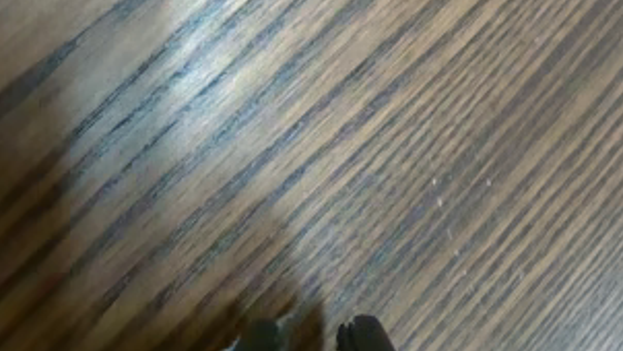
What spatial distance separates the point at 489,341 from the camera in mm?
132

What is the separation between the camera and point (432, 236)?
0.118m

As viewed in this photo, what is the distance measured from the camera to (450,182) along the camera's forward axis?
117 mm

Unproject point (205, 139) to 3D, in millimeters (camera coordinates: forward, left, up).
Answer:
(94, 15, 5)

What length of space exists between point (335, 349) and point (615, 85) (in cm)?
7.4

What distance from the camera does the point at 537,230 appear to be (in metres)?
0.130

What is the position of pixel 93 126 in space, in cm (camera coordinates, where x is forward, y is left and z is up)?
(8.6, 2.8, 0.6)

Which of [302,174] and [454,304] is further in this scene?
[454,304]

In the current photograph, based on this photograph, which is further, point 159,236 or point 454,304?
point 454,304

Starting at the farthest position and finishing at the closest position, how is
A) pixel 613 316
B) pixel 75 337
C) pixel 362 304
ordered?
pixel 613 316, pixel 362 304, pixel 75 337

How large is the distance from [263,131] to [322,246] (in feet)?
0.073

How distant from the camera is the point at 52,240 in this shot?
88mm

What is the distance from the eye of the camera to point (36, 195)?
0.086 metres

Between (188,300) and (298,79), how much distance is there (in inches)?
1.42

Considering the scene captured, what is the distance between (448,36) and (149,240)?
0.186 ft

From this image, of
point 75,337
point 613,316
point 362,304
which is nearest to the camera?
point 75,337

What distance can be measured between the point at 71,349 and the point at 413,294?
5.7 cm

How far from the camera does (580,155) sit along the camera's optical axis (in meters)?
0.130

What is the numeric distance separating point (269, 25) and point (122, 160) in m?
0.027

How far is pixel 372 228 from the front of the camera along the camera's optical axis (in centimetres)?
11.2

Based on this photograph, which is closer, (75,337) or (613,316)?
(75,337)

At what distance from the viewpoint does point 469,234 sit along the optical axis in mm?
122

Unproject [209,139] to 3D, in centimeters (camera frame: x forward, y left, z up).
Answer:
(9.4, 1.4, 0.5)
